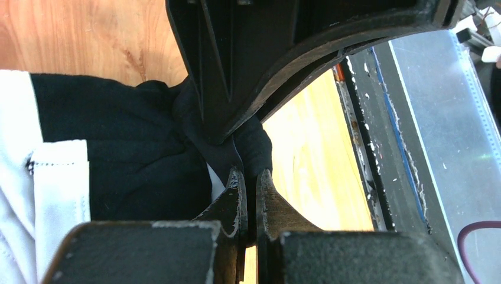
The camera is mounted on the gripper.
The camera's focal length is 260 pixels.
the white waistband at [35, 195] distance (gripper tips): 9.9 centimetres
